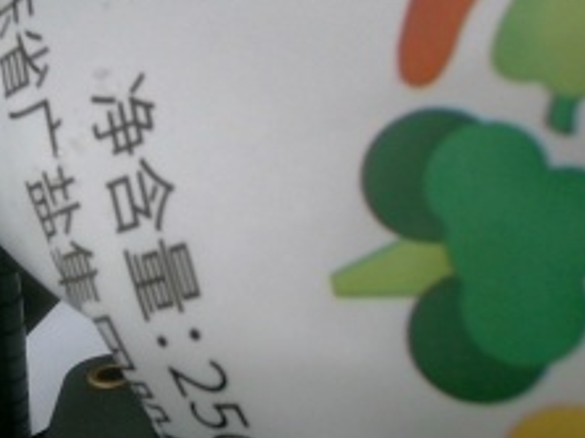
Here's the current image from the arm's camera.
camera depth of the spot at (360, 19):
5.2 centimetres
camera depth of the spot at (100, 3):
6.2 centimetres
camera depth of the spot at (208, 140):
5.8 centimetres
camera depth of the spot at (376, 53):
5.2 centimetres
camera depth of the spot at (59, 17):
6.4 centimetres
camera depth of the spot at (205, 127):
5.8 centimetres
